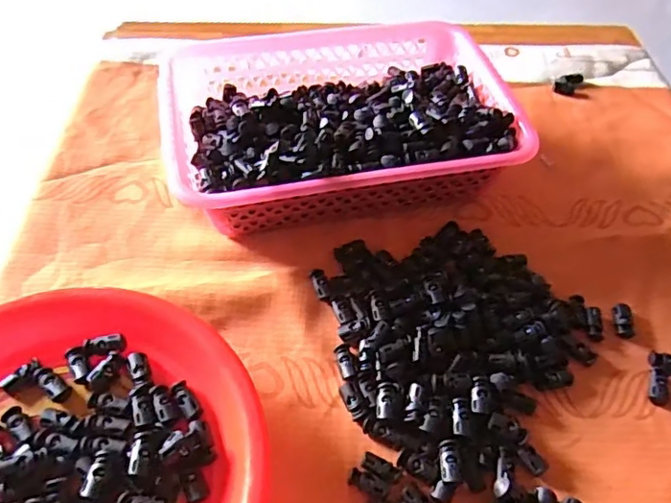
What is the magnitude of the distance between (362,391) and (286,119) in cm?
24.2

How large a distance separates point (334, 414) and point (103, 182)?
309mm

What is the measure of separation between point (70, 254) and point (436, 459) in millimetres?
336

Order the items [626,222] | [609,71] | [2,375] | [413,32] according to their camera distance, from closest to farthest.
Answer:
[2,375], [626,222], [413,32], [609,71]

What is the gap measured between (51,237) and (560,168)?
0.479m

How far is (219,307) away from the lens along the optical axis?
433 mm

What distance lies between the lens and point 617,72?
65.2cm

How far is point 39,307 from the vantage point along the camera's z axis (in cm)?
38.9

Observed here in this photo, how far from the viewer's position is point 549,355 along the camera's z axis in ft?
1.363

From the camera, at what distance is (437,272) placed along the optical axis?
1.481 ft

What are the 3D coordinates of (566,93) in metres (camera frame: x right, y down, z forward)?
(0.259, -0.176, 0.621)

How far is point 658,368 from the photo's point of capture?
1.371ft

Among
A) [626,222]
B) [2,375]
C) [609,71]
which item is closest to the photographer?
[2,375]

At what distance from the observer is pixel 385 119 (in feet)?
1.536

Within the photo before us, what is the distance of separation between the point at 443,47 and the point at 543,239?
0.760 feet

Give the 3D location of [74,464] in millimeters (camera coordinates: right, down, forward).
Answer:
(-159, 130, 339)

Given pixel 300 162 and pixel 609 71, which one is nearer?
pixel 300 162

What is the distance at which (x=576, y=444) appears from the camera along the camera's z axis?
386 mm

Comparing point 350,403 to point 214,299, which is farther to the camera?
point 214,299

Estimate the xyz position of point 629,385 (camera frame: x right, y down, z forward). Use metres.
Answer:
(0.220, 0.100, 0.415)

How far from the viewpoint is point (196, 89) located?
55.0 cm

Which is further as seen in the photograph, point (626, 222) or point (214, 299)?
point (626, 222)

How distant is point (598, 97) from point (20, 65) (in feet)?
4.415
